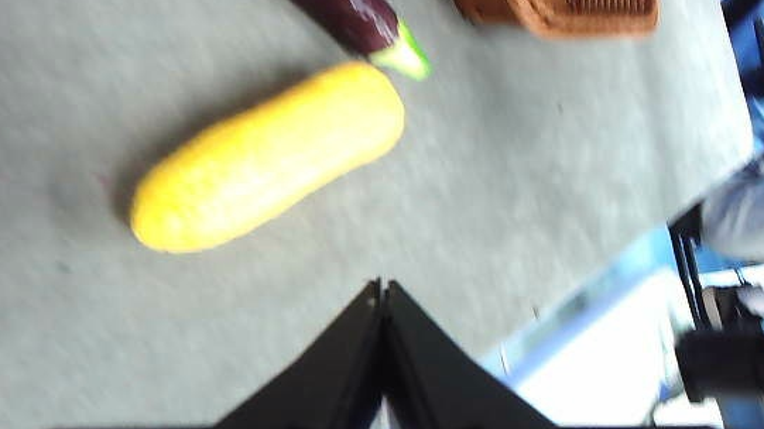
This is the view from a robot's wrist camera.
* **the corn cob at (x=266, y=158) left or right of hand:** left
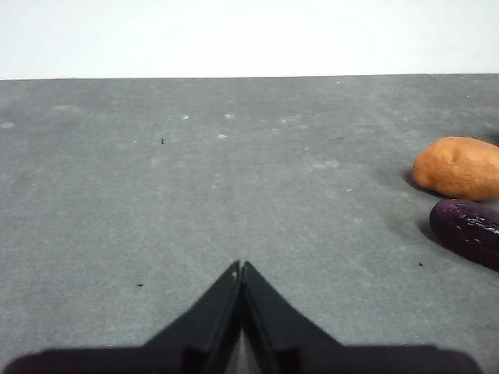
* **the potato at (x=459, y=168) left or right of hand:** right
